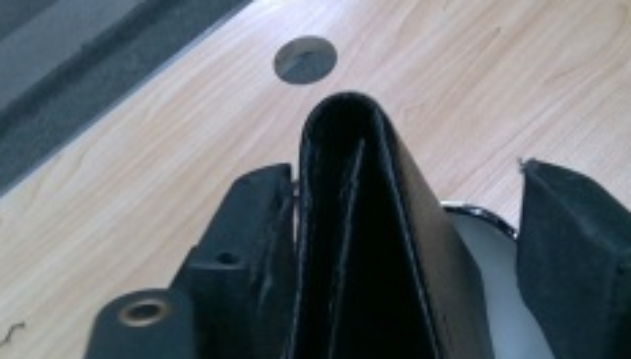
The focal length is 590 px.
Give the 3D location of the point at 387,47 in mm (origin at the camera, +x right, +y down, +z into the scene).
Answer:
(55, -99, 443)

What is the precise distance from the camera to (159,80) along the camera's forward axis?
468 mm

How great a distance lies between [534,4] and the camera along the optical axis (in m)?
0.44

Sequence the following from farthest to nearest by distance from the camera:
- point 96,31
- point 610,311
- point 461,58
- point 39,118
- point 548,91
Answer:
1. point 96,31
2. point 39,118
3. point 461,58
4. point 548,91
5. point 610,311

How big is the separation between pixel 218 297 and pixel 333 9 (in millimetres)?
430

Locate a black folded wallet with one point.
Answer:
(384, 327)

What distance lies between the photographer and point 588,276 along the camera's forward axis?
77 mm

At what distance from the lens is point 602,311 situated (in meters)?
0.07

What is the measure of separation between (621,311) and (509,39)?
389mm

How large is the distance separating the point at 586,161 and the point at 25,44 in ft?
4.60

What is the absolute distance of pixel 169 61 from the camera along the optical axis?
4.224 feet

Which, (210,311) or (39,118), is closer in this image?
(210,311)

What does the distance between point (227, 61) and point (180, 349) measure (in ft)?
1.39

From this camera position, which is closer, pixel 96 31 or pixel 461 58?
pixel 461 58

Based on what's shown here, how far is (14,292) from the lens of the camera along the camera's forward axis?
39.1 cm

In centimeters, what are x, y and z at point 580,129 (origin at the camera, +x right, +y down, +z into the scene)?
(17.4, -3.3, 37.7)

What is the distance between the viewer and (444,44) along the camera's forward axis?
0.43 metres

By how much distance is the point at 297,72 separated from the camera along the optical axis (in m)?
0.45
